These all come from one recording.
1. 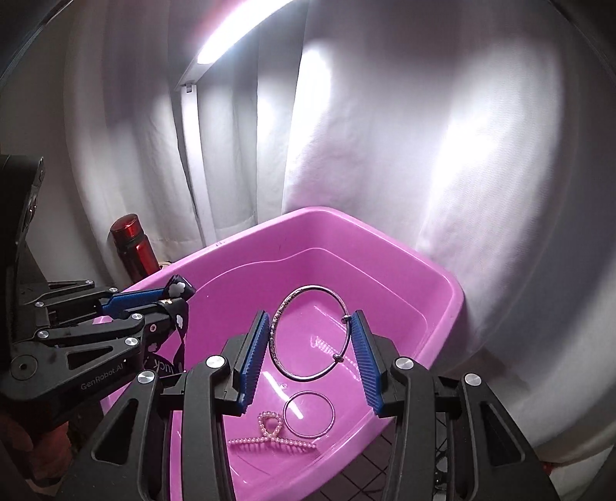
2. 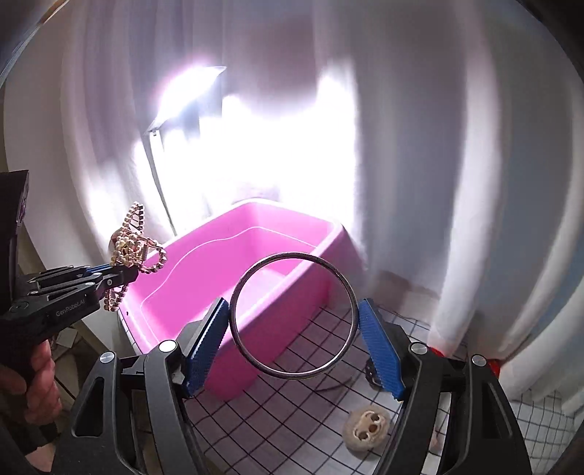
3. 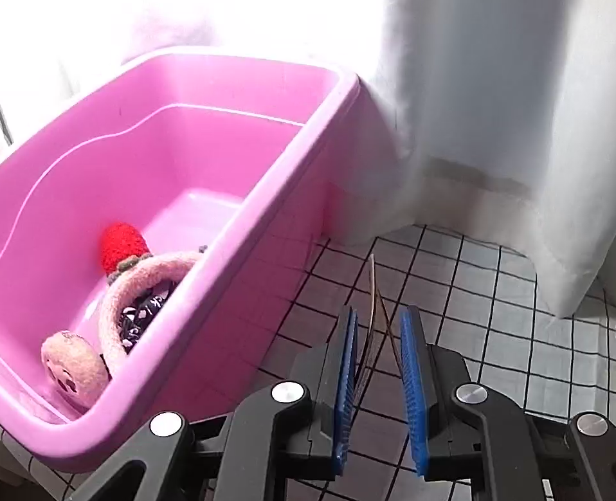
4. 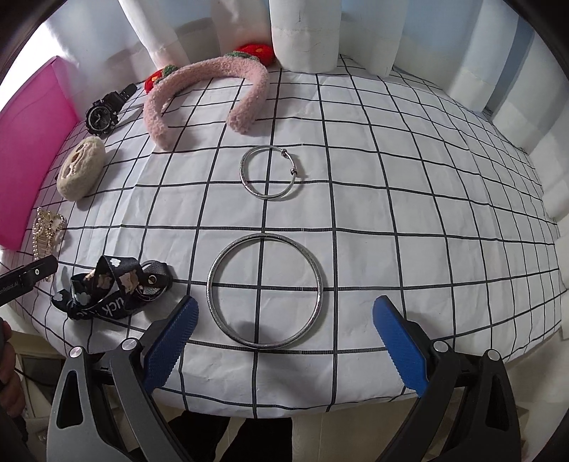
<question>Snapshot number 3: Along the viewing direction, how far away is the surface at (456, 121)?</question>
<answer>~350 mm</answer>
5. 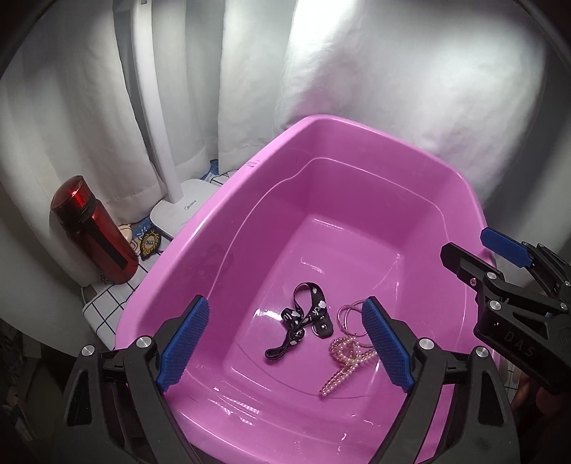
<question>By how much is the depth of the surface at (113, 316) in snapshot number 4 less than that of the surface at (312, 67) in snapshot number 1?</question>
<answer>94 mm</answer>
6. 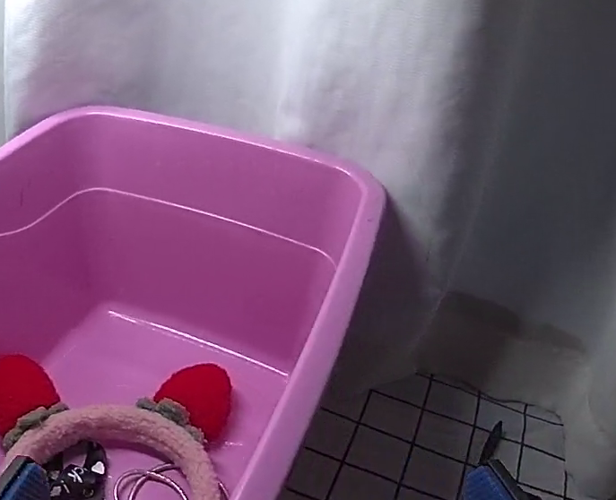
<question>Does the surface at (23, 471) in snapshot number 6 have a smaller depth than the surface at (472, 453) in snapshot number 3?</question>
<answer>no</answer>
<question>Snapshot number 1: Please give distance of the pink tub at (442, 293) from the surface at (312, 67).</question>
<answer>~301 mm</answer>
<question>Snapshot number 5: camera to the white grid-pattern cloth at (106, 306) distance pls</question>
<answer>~249 mm</answer>
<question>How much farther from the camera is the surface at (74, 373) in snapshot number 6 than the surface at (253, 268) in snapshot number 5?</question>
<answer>157 mm</answer>
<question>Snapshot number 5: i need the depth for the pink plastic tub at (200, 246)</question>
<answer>~141 mm</answer>
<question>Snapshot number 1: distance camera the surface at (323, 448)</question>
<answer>~244 mm</answer>
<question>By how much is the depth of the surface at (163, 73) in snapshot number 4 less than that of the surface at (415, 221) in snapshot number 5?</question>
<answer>120 mm</answer>
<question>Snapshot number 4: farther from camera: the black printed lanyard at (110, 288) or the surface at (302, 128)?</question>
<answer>the surface at (302, 128)</answer>
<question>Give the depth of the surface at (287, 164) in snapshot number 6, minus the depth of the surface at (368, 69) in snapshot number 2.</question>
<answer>166 mm</answer>
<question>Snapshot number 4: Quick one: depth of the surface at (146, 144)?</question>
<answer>~183 mm</answer>
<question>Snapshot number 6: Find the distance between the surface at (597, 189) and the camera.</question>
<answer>~348 mm</answer>
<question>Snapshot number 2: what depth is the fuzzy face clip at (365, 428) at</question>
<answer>~221 mm</answer>
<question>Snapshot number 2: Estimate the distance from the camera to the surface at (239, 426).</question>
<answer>~264 mm</answer>
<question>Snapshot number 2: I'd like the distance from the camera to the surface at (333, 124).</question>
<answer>~261 mm</answer>
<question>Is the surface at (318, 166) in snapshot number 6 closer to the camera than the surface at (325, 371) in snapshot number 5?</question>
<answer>no</answer>
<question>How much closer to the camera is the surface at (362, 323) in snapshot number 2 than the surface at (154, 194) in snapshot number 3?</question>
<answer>330 mm</answer>
